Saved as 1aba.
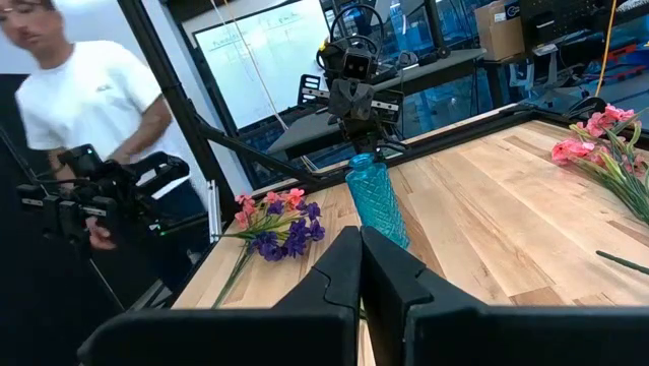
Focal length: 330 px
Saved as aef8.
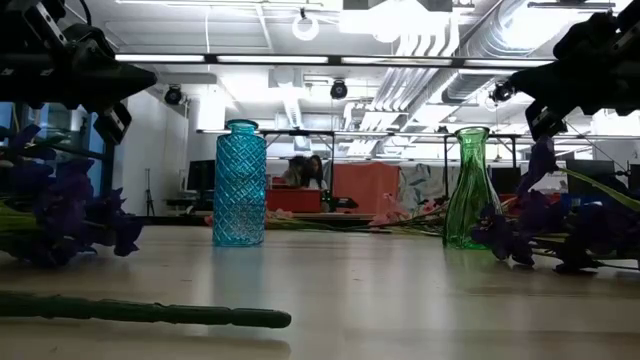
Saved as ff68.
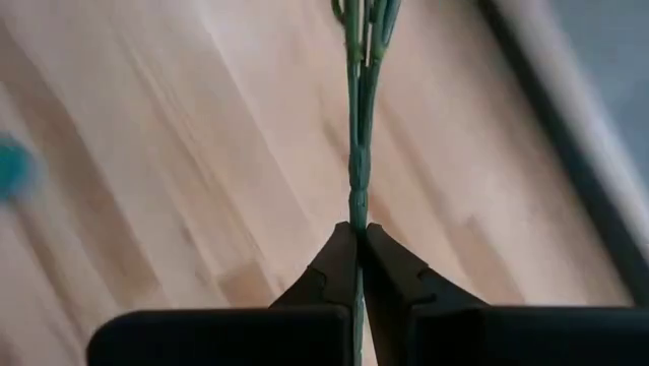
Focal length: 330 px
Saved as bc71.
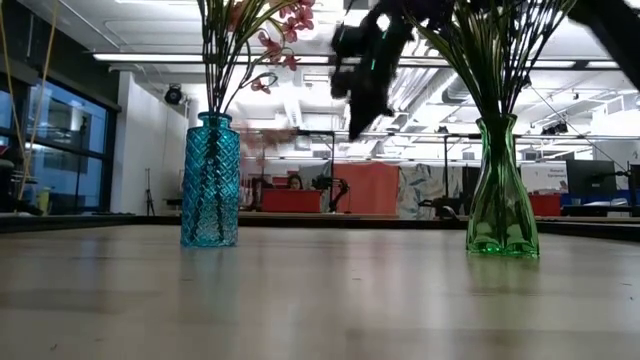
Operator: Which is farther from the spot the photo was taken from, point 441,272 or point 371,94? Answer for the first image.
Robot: Point 371,94.
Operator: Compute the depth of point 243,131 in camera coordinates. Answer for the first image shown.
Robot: 326 centimetres.
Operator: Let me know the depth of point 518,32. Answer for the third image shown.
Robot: 23 centimetres.
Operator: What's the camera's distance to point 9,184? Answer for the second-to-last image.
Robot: 27 centimetres.
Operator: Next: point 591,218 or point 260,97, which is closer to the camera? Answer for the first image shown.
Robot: Point 591,218.
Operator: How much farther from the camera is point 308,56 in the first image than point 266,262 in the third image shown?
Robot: 289 centimetres.
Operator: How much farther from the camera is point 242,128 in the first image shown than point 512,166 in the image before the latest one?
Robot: 299 centimetres.
